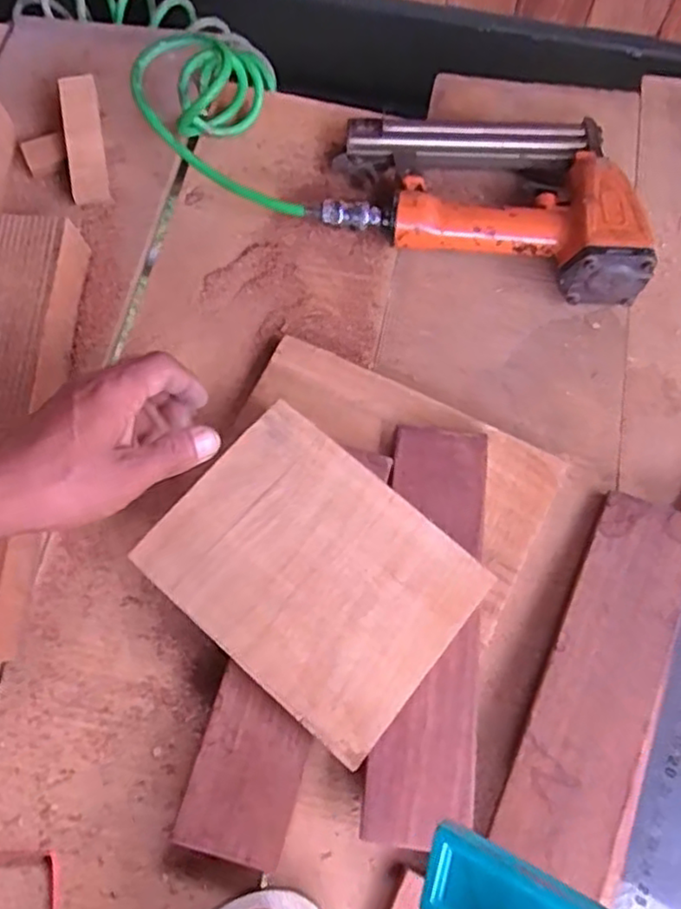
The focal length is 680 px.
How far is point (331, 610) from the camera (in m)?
0.430
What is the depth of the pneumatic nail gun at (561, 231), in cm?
54.3
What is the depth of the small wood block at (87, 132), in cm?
56.7
